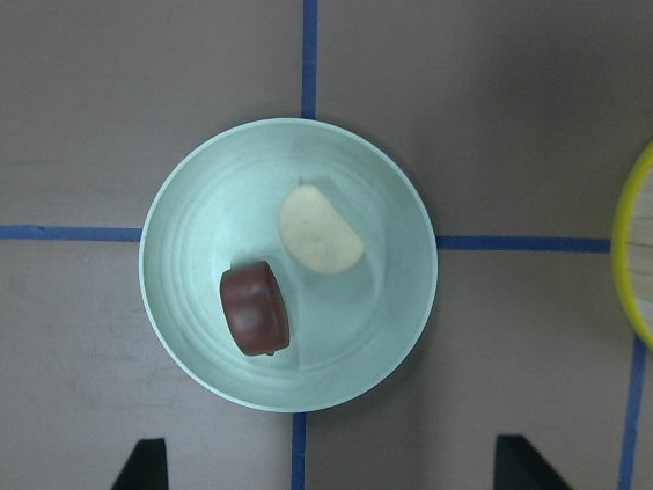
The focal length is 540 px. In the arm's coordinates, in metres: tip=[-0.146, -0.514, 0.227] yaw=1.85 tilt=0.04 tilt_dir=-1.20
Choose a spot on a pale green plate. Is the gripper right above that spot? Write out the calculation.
Pale green plate: at (358, 320)
Going straight down, the gripper lands at: (316, 303)
Gap right in the picture ≈ 0.030 m
Gap up in the picture ≈ -0.013 m
Picture right, in the arm's axes = (cos(yaw), sin(yaw)) = (cos(1.85), sin(1.85)) = (-0.276, 0.961)
Picture up, in the arm's axes = (-sin(yaw), cos(yaw)) = (-0.961, -0.276)
Move = gap right * picture right + gap up * picture up = 0.030 * (-0.276, 0.961) + (-0.013) * (-0.961, -0.276) = (0.004, 0.032) m
Target = tip + move = (-0.146, -0.514) + (0.004, 0.032) = (-0.142, -0.482) m
Distance to move = sqrt(0.004^2 + 0.032^2) = 0.032 m
Lined up (within 0.02 m)? 0.032 >= 0.02, so no
